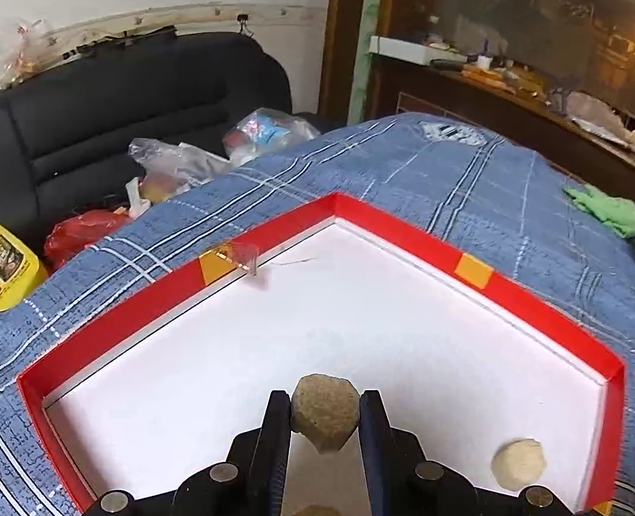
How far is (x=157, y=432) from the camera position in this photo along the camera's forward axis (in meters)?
0.14

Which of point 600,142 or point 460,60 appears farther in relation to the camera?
point 460,60

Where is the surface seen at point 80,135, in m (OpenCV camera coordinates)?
(-0.633, -0.359, 0.794)

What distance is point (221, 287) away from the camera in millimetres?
224

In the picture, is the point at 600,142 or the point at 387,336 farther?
the point at 600,142

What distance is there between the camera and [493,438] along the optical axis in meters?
0.16

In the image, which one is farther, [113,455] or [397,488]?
[113,455]

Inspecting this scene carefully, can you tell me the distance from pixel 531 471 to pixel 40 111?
1132mm

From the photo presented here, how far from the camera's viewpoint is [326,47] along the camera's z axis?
48.21 inches

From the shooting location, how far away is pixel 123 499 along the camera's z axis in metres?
0.06

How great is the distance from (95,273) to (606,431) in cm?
34.9

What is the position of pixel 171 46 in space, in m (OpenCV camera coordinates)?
(-0.441, -0.675, 0.924)

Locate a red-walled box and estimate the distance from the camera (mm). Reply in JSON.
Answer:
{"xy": [520, 300], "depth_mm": 225}

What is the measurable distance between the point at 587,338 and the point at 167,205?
1.139ft

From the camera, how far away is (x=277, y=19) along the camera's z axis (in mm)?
1248

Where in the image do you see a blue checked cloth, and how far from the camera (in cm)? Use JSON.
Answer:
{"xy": [520, 200], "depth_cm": 41.7}

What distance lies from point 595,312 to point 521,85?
81.9 cm

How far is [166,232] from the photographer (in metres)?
0.26

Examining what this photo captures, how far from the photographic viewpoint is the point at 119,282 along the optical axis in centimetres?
21.1
